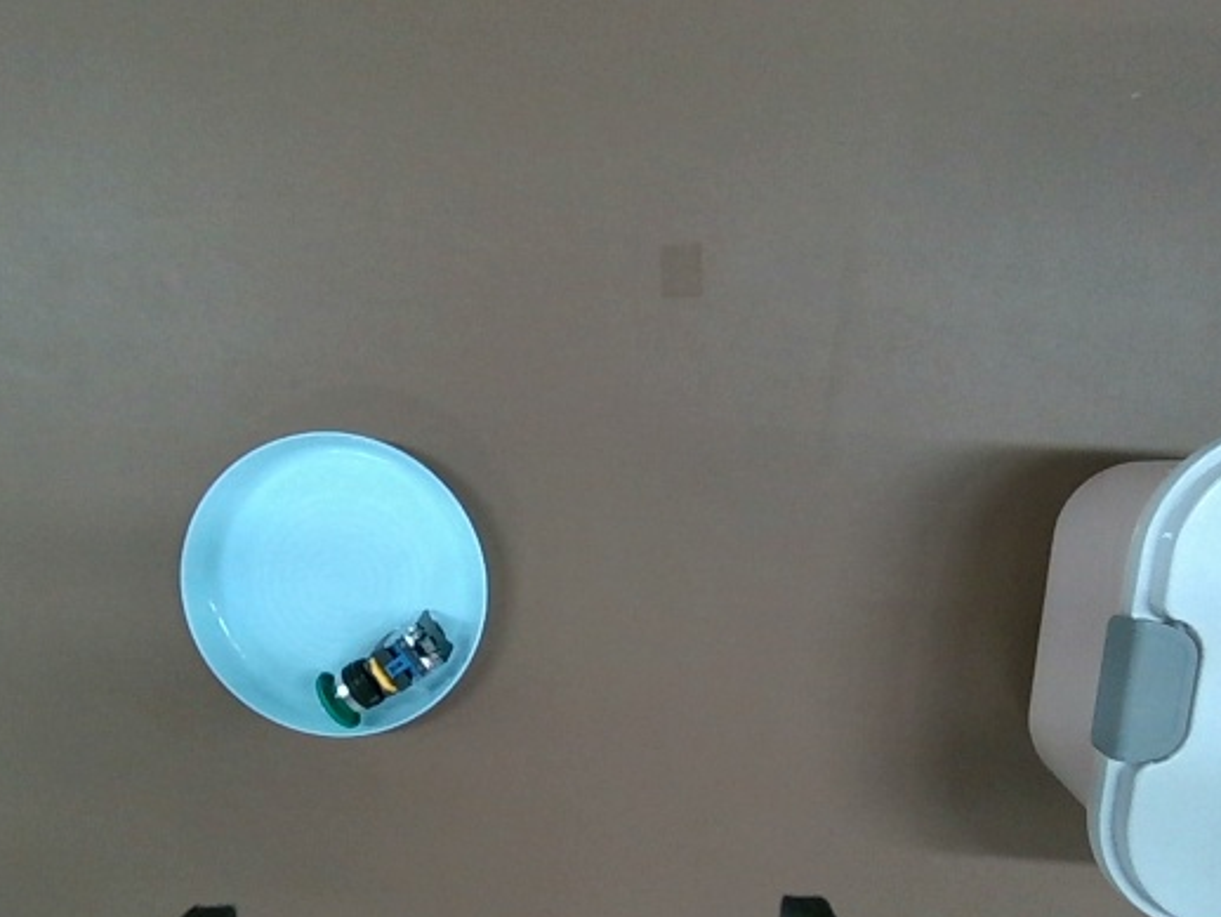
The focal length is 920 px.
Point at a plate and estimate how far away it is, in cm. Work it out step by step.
Position in the image: (307, 555)
Edge pixels: (180, 584), (489, 584)
Size in pixels = 489 − 180 = 309 px
Physical size ≈ 18.6 cm
Depth = focal length × physical size ÷ size in pixels = 920 × 18.6 ÷ 309 = 55.4 cm
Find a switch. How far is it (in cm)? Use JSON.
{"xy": [390, 670], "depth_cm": 52.7}
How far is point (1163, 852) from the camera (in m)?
0.41
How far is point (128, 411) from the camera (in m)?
0.55
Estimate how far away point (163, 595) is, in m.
0.57
